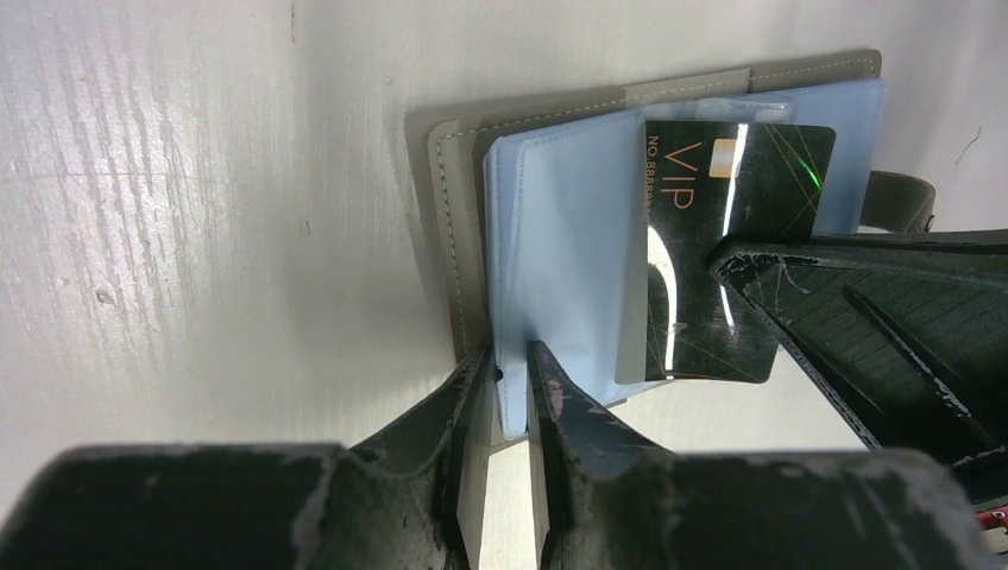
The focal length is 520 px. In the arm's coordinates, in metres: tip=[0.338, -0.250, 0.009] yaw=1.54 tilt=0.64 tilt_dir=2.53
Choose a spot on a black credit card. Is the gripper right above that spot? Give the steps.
Black credit card: pixel (732, 175)
Going straight down, the gripper lands at: (500, 345)
Gap right in the picture ≈ 0.066 m
Gap up in the picture ≈ 0.048 m
Picture right, in the arm's axes = (cos(yaw), sin(yaw)) = (cos(1.54), sin(1.54)) = (0.031, 1.000)
Picture up, in the arm's axes = (-sin(yaw), cos(yaw)) = (-1.000, 0.031)
Move = gap right × picture right + gap up × picture up = 0.066 × (0.031, 1.000) + 0.048 × (-1.000, 0.031) = (-0.046, 0.067) m
Goal = tip + move = (0.338, -0.250) + (-0.046, 0.067) = (0.292, -0.183) m
Distance to move = √((-0.046)² + 0.067²) = 0.081 m
Lined up (within 0.02 m)? 0.081 ≥ 0.02, so no
